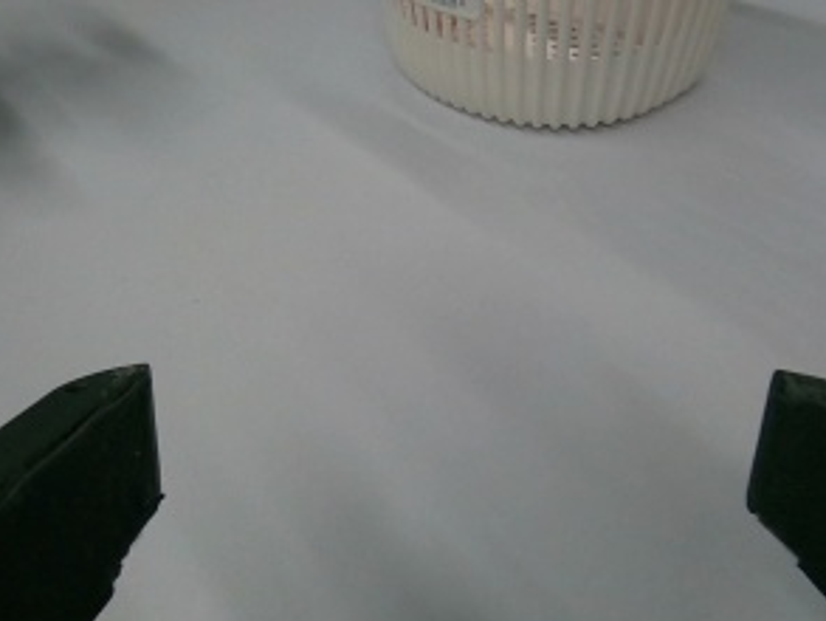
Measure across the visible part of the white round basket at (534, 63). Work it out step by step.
Physical span ≈ 12.6 cm
Opposite edges: (398, 63), (706, 63)
Span in the image = 706 - 398 = 308 px
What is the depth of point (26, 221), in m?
0.26
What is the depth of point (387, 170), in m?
0.24
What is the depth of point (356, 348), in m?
0.19
